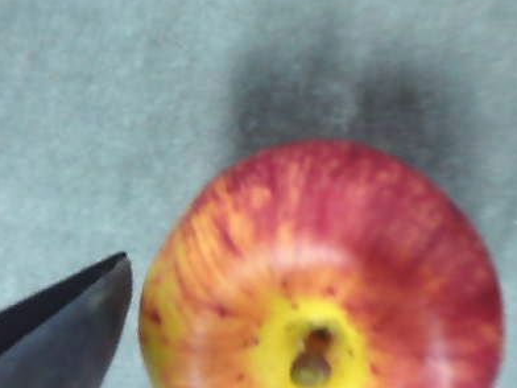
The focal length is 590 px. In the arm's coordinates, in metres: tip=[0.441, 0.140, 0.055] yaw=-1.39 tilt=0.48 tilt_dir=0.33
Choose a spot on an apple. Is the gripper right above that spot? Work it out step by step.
Apple: at (321, 291)
Going straight down, the gripper lands at: (343, 268)
Gap right in the image ~ -0.003 m
Gap up in the image ~ -0.003 m
Image right, in the arm's axes = (cos(yaw), sin(yaw)) = (cos(-1.39), sin(-1.39)) = (0.180, -0.984)
Image up, in the arm's axes = (-sin(yaw), cos(yaw)) = (0.984, 0.180)
Move = gap right * image right + gap up * image up = -0.003 * (0.180, -0.984) + (-0.003) * (0.984, 0.180) = (-0.003, 0.002) m
Goal = tip + move = (0.441, 0.140) + (-0.003, 0.002) = (0.438, 0.142) m
Length of the move = sqrt((-0.003)**2 + 0.002**2) = 0.004 m
Lined up (within 0.02 m)? 0.004 < 0.02, so yes
